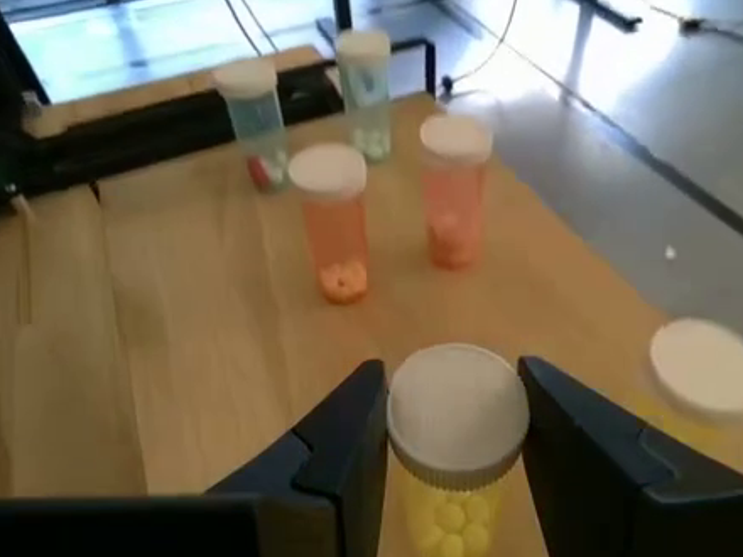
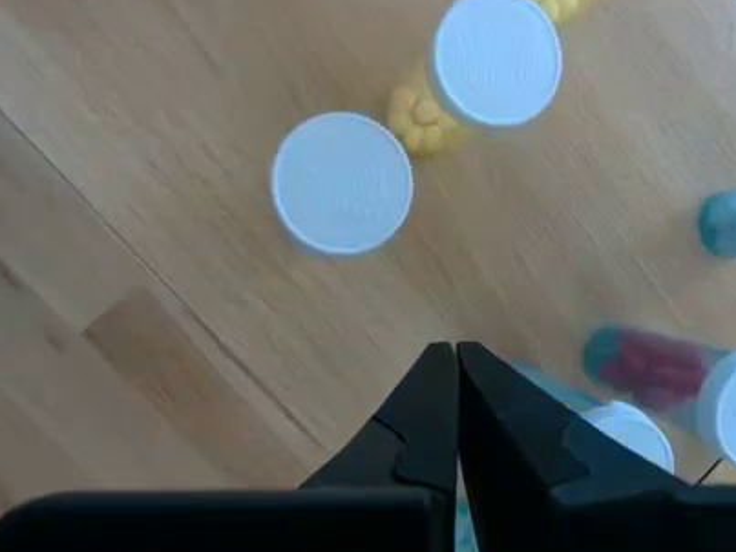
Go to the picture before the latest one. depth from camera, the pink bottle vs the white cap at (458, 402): farther
